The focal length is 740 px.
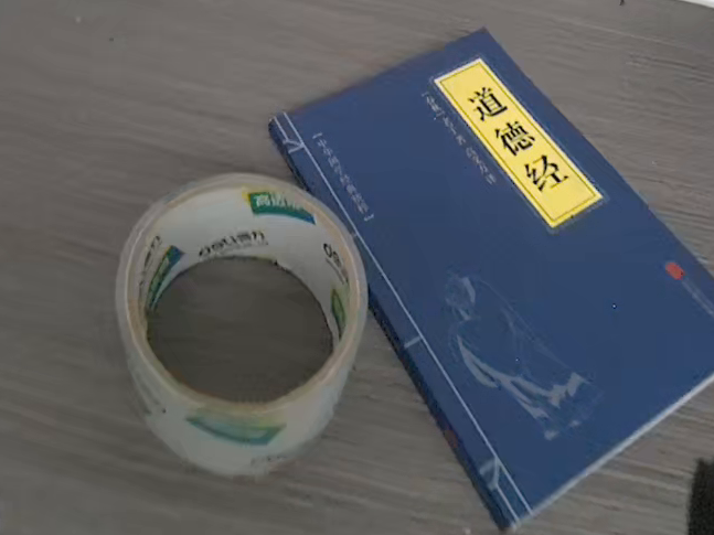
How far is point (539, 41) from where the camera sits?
1.376 ft

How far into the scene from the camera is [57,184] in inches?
12.96

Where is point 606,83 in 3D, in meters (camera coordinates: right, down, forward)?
(0.141, -0.099, 0.412)

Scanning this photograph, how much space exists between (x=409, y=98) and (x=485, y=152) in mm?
45

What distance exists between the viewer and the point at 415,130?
356 mm

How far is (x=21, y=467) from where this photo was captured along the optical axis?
0.28 metres

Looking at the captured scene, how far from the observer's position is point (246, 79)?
1.229 feet

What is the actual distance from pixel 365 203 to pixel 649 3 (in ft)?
0.81

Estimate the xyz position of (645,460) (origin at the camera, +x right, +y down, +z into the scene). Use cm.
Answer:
(11.1, 6.5, 31.5)

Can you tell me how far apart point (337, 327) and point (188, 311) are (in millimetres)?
62

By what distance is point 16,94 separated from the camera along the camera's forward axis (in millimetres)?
349

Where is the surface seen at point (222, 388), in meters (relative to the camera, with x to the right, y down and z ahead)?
(-0.052, 0.040, 0.300)

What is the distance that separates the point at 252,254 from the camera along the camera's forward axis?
32.1 centimetres

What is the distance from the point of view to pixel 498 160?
35.3 centimetres

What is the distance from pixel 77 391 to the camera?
291mm

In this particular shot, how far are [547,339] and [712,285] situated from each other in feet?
0.25
